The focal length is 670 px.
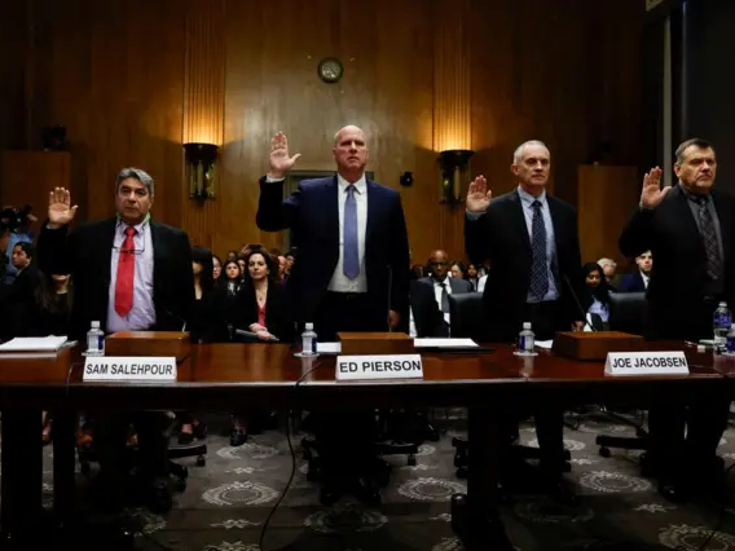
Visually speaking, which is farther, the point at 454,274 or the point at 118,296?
the point at 454,274

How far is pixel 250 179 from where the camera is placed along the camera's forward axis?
833 cm

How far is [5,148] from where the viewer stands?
7768 millimetres

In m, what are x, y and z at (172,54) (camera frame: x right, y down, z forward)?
(-2.39, -2.71, 8.19)

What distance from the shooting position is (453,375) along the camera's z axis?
5.46ft

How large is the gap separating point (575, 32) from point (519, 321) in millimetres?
7192

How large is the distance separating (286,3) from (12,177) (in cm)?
387

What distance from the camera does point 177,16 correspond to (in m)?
8.17

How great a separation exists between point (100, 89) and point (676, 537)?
7.92 meters

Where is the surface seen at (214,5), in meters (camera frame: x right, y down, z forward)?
(-1.88, -3.31, 8.19)

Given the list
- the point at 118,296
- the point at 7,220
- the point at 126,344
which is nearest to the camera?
the point at 126,344

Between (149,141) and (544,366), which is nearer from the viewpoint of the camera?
(544,366)

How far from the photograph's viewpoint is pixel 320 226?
265 centimetres

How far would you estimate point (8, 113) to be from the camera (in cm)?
783

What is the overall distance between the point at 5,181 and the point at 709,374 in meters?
7.85

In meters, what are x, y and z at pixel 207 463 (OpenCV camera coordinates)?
(-0.80, 0.94, 3.34)

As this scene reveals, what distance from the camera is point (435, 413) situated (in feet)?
14.7

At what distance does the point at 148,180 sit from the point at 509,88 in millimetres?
6815

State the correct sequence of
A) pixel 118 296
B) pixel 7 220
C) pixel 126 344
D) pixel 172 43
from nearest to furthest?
pixel 126 344 → pixel 118 296 → pixel 7 220 → pixel 172 43

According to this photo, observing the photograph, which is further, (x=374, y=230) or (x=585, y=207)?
(x=585, y=207)

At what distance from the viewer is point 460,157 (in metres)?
8.28

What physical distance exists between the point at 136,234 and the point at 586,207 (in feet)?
22.0

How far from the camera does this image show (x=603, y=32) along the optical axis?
28.4 ft
